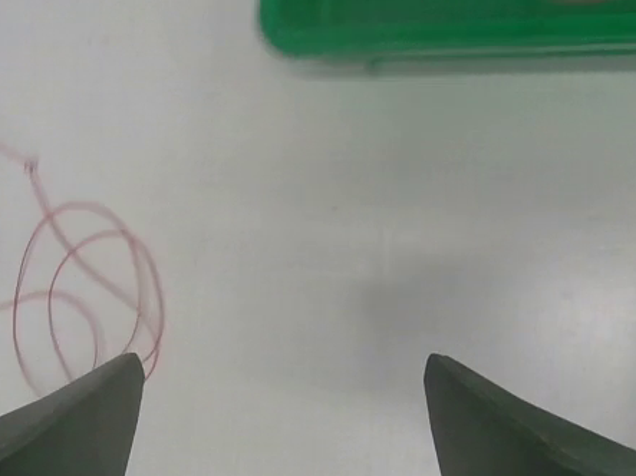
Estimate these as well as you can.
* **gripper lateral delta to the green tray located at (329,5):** 2.7 centimetres right.
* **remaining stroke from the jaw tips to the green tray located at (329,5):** 23.4 centimetres.
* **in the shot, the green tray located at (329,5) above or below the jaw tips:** Above.
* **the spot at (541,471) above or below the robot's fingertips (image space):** Below.
